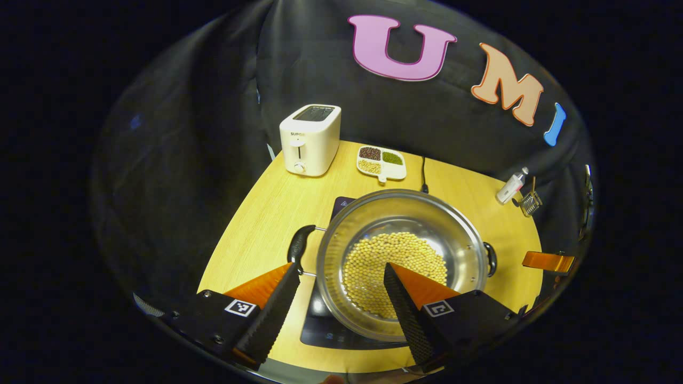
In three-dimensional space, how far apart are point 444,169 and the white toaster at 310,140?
Just about 47.5 centimeters.

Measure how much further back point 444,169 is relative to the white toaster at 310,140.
About 17.0 centimeters further away.

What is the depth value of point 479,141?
About 43.2 centimeters.

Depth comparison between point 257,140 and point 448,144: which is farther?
Probably point 257,140.

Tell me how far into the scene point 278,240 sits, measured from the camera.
Estimated at 31.7 centimeters.

